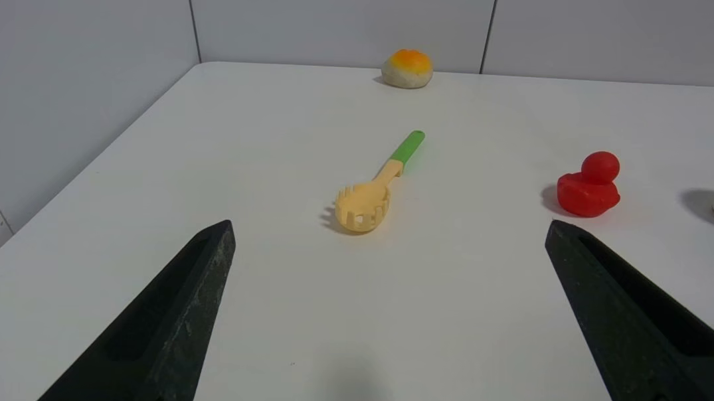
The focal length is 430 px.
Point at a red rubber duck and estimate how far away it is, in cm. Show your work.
Location: (586, 191)
Endpoints: (564, 208), (619, 167)
Size in the image = √((619 − 564)² + (208 − 167)²) = 69 px
Physical size ≈ 5.0 cm
Distance from the camera = focal length × physical size / size in the image = 430 × 5.0 / 69 = 31.2 cm
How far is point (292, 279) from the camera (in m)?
0.275
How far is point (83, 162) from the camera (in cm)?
39.0
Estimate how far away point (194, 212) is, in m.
0.330
